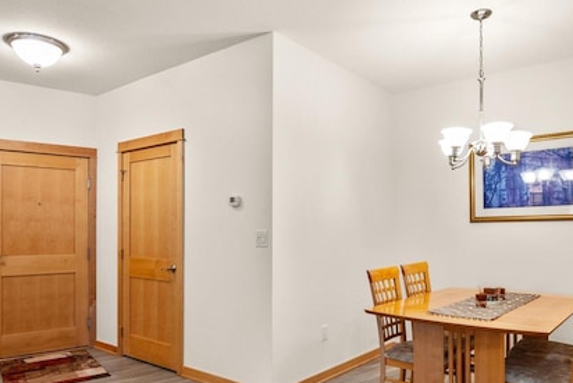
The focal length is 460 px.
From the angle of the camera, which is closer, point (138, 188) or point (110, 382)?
point (110, 382)

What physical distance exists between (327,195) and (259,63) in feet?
3.92

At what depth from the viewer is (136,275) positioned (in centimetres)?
454

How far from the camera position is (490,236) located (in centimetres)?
408

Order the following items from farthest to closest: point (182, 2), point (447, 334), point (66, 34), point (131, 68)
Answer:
point (131, 68) > point (66, 34) > point (182, 2) > point (447, 334)

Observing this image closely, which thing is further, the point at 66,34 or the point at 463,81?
the point at 463,81

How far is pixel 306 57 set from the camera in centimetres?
382

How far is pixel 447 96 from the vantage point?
4.51 m

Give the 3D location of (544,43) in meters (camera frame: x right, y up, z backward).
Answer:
(1.98, 1.12, -3.52)

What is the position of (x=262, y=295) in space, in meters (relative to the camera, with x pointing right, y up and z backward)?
(-0.18, -0.78, -3.40)

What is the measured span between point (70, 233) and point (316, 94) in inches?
120

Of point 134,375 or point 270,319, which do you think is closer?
point 270,319

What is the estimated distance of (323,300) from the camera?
3.82m

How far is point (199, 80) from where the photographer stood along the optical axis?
13.3ft

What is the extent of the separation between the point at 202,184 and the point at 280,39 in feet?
4.35

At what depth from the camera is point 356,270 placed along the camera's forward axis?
424cm

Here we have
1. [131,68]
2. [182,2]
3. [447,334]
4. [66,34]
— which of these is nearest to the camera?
[447,334]

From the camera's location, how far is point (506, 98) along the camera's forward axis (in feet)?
13.4

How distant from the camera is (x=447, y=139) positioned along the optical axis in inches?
113

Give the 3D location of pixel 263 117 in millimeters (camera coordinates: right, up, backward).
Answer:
(-161, 538, -3507)

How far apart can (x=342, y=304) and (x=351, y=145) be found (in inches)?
57.6

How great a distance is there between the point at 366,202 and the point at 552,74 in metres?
1.93

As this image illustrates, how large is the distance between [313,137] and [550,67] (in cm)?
210
